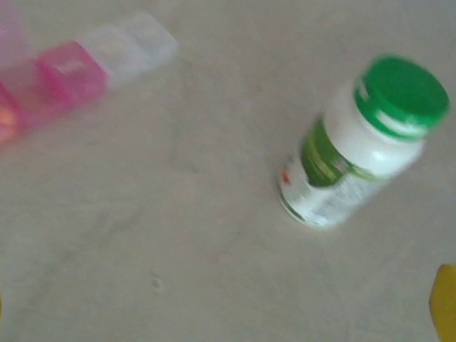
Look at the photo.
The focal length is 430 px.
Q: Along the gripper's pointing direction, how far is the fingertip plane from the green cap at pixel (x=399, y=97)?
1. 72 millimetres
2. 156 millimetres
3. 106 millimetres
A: 3
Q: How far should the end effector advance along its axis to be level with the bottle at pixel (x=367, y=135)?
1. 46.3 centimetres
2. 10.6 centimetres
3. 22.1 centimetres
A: 2
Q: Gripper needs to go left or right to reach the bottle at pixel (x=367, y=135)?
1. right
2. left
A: 1
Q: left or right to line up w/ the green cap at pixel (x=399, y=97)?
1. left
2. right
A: 2
